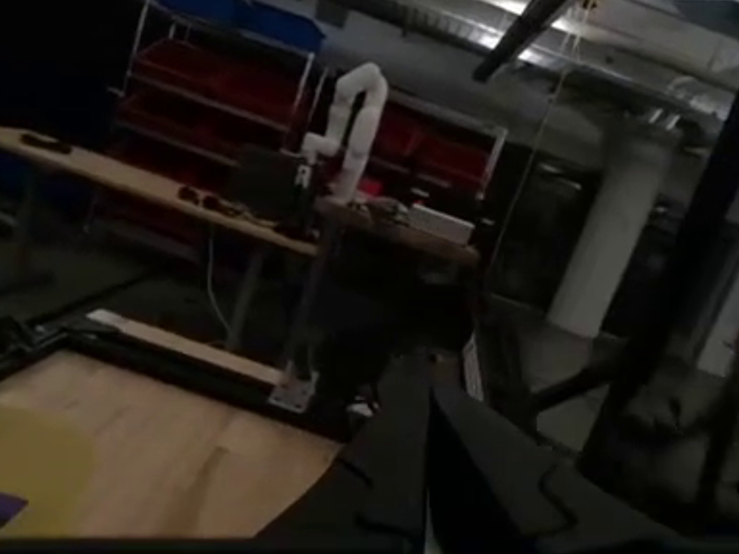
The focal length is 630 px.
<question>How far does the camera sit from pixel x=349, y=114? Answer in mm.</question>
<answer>2796 millimeters</answer>
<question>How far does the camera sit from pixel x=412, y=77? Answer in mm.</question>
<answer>4615 millimeters</answer>
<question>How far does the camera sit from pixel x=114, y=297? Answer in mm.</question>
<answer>3329 millimeters</answer>
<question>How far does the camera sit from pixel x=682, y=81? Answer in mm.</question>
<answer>4361 millimeters</answer>
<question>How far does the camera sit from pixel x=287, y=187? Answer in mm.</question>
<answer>3020 millimeters</answer>
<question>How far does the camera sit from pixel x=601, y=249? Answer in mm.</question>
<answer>4836 millimeters</answer>
